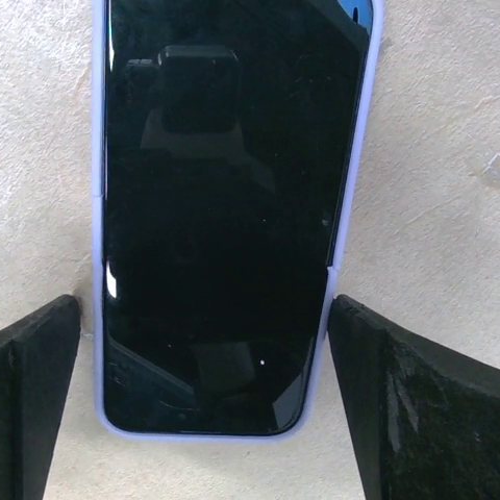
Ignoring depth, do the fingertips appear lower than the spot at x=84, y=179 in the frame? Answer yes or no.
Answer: Yes
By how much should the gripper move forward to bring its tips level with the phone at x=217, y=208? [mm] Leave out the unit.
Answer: 14
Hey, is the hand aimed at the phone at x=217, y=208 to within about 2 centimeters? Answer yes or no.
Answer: No
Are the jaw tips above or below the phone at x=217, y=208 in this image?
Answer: Below
